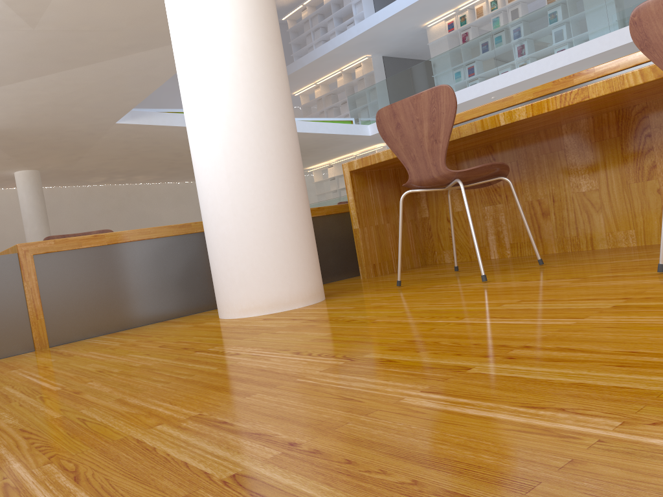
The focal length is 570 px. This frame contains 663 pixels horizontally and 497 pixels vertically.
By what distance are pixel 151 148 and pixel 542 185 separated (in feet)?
30.5

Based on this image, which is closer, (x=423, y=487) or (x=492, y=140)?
(x=423, y=487)

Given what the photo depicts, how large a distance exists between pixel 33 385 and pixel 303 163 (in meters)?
12.9

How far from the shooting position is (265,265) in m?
2.09

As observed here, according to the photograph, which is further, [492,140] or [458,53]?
[458,53]

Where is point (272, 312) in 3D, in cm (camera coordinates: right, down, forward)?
(-22, 23, 209)

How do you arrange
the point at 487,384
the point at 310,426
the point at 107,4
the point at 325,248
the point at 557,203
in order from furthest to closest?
the point at 107,4 → the point at 325,248 → the point at 557,203 → the point at 487,384 → the point at 310,426

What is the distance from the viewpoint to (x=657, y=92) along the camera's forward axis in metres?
2.03

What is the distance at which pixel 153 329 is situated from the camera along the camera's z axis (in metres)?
2.25

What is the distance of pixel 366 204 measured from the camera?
296 cm

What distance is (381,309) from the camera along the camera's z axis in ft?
5.69

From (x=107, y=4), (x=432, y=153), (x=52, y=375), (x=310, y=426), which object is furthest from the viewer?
(x=107, y=4)

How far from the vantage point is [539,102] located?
6.79 feet

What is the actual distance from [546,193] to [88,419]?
2185 mm

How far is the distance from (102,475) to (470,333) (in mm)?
736

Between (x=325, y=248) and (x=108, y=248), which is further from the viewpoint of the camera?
(x=325, y=248)

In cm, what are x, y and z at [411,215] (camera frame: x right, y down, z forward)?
(44, -18, 316)

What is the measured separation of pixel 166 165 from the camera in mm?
12228

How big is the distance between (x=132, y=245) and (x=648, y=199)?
2.11m

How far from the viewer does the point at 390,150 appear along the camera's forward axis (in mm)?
2671

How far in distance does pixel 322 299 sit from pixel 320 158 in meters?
11.7

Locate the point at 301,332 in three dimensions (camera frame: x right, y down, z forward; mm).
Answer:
(-81, 226, 1535)

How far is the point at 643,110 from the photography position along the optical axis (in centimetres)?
223
